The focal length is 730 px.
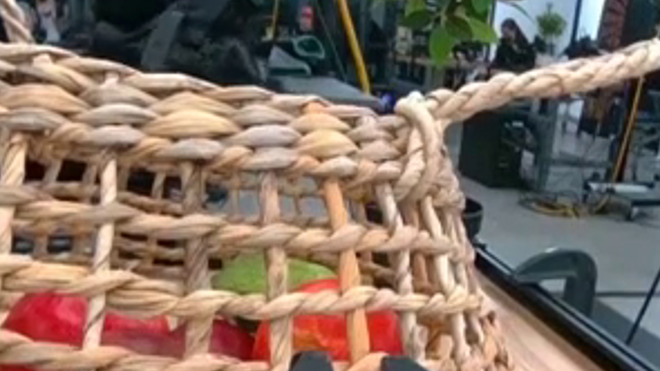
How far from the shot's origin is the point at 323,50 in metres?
1.59

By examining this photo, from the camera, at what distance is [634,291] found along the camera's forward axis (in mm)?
3519

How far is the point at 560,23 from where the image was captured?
499.9 cm

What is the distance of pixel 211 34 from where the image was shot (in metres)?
0.55

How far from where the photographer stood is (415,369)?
0.321 ft

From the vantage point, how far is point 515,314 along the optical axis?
26.39 inches

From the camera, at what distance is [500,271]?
0.74m

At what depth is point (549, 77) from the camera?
0.28 metres

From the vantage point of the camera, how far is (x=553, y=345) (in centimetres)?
60.8
